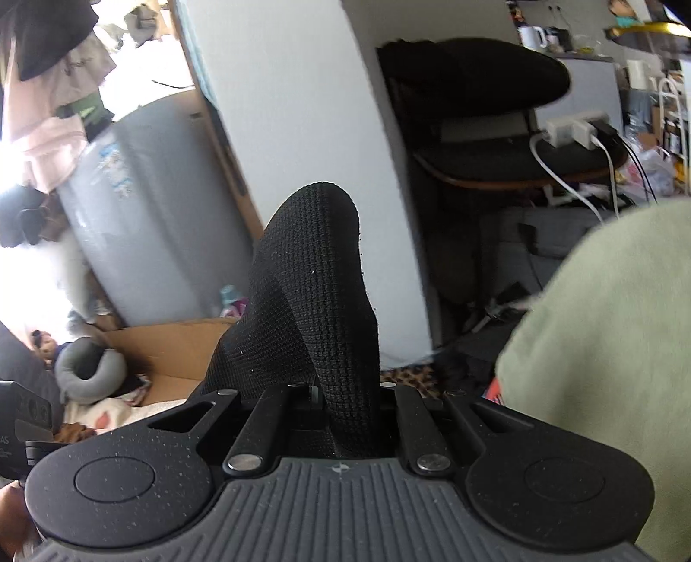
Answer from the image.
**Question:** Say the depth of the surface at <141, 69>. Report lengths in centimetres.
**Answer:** Close to 78.4 cm.

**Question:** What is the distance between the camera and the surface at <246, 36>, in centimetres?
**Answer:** Maybe 36.1 cm.

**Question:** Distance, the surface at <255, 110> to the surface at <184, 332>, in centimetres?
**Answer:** Roughly 58.5 cm.

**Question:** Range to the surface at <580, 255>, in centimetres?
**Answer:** About 19.5 cm from the camera.

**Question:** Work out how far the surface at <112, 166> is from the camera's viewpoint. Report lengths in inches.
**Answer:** Estimated at 24.2 in.

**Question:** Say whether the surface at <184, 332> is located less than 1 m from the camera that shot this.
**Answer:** Yes

